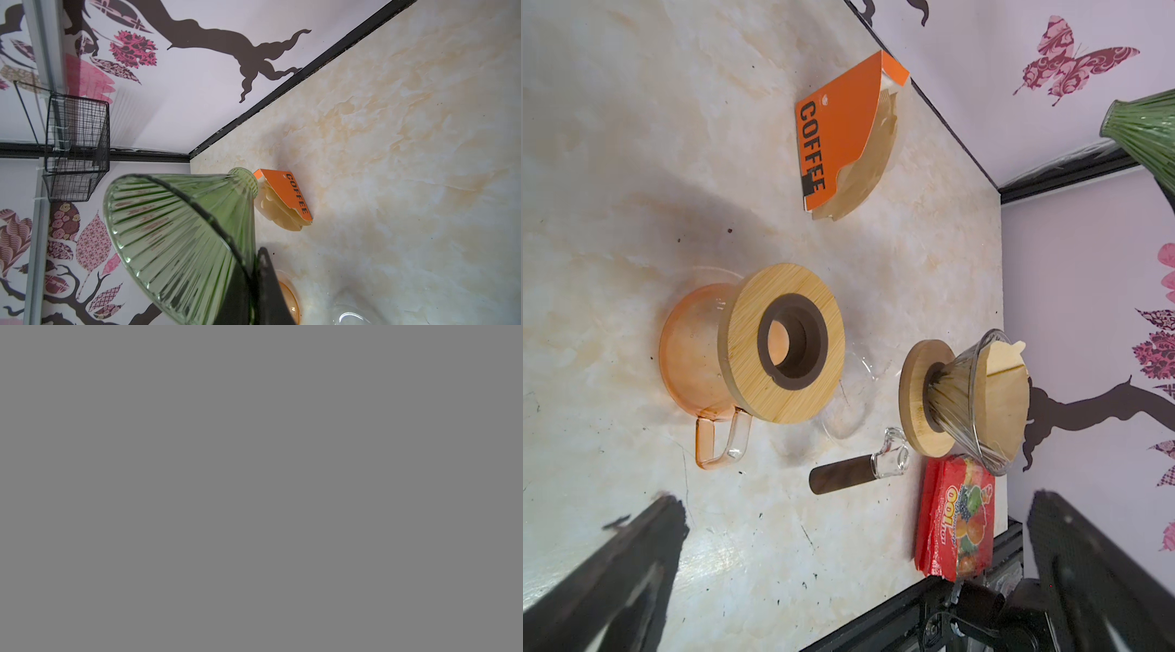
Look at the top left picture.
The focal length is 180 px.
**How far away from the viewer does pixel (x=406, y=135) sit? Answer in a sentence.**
I'd say 28.1 cm.

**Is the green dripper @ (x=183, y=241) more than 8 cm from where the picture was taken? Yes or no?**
Yes

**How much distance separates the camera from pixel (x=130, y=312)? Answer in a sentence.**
The depth is 61.1 cm.

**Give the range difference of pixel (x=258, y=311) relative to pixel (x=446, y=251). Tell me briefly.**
Approximately -18.0 cm.

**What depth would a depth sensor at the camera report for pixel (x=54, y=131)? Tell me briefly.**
Close to 46.3 cm.

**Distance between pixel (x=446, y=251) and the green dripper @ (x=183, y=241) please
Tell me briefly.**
About 33.8 cm apart.

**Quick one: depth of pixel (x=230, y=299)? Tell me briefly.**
6.3 cm, roughly.

